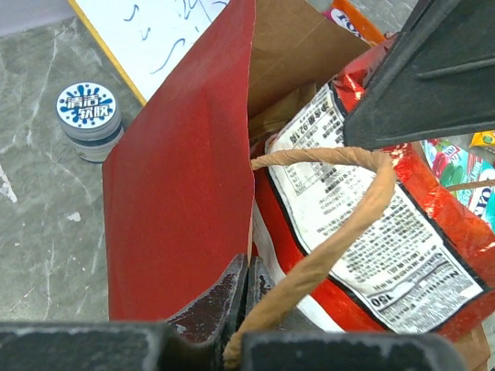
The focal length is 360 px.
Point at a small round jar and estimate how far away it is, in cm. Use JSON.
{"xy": [88, 110], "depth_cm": 37.7}
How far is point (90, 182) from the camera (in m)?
0.421
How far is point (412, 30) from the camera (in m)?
0.130
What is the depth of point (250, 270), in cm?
12.7
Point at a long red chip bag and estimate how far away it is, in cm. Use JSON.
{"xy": [428, 269], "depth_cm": 17.5}
